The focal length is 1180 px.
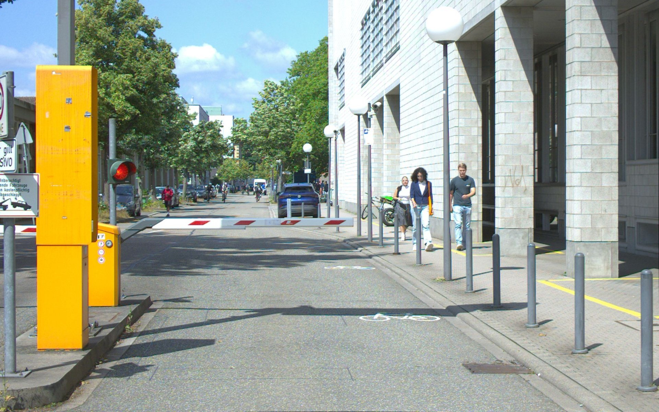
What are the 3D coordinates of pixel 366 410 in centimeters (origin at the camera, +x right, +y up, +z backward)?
(26, -139, -793)

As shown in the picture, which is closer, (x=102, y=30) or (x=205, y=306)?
(x=205, y=306)

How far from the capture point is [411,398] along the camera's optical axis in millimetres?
8283

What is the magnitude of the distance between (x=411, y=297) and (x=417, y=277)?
2.64 m

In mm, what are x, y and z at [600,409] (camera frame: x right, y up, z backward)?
(1834, -1386, -7892)

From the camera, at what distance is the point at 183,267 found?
65.2ft

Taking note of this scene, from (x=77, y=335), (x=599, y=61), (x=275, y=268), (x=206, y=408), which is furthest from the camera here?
(x=275, y=268)

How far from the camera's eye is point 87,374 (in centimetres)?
859

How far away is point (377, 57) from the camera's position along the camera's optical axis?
168 ft

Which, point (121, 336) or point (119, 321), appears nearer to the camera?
point (121, 336)

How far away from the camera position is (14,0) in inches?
1004

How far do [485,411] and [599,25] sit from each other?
10.2 m

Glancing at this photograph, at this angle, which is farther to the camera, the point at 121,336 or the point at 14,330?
the point at 14,330

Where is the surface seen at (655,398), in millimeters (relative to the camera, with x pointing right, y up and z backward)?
(2252, -1341, -8084)

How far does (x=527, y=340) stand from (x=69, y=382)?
4.71 metres

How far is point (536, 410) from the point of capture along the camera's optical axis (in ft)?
26.0

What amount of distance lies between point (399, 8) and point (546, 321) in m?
32.5

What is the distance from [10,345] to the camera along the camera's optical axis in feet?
34.5

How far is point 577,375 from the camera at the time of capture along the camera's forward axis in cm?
917

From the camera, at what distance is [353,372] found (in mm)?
9443

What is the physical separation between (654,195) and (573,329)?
11051mm

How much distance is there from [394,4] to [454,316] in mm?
31636

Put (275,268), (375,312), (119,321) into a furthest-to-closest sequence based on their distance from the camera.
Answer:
(275,268)
(375,312)
(119,321)
